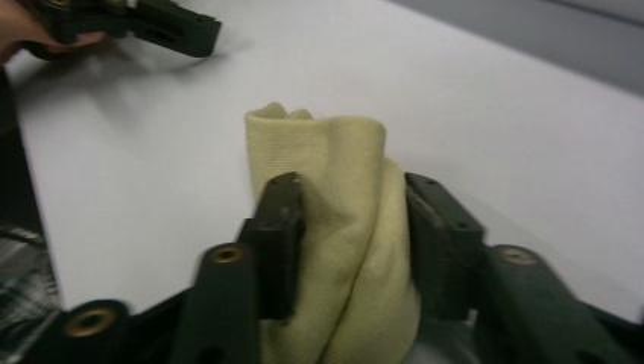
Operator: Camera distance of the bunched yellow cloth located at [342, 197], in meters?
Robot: 0.086 m
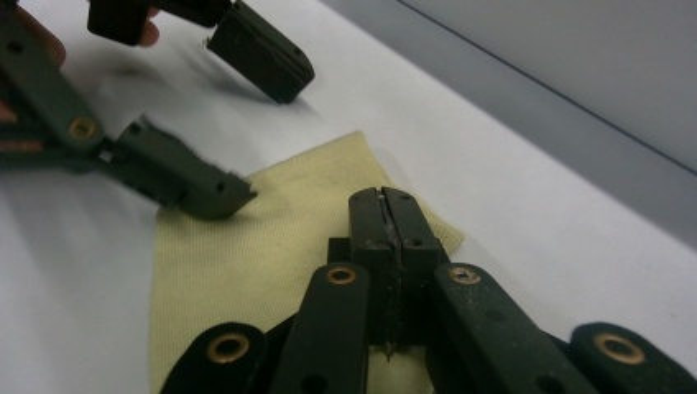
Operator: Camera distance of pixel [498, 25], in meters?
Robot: 0.150 m
